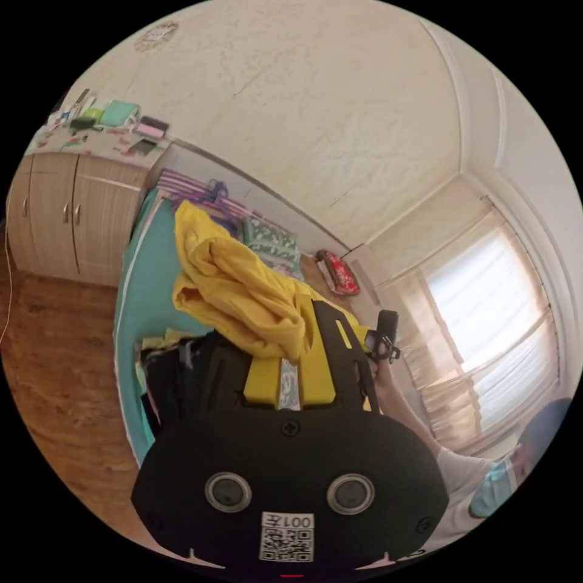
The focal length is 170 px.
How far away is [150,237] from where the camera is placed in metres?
0.410

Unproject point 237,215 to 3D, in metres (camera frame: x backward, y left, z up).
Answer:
(-0.769, 0.281, 0.407)

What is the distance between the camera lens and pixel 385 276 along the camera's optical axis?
1.442m

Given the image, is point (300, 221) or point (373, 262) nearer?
point (300, 221)

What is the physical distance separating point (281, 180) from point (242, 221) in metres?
0.288

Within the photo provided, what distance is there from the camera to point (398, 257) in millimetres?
1385

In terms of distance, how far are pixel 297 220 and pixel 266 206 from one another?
0.782 feet

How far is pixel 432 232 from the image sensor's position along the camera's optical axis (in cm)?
119.6

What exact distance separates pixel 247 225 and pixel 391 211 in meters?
1.242

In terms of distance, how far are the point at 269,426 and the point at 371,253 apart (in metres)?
1.703

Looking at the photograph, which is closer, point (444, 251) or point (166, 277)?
point (166, 277)

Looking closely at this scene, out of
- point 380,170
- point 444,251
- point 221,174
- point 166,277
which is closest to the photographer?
point 166,277

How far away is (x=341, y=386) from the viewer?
0.212 feet

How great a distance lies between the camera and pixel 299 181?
78.5 centimetres

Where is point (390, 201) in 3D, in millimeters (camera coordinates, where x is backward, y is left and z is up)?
(-1120, -776, 769)

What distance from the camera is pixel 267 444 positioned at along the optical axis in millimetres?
41

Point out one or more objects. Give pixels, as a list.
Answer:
- curtained window (486, 327)

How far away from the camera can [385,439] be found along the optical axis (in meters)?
0.041
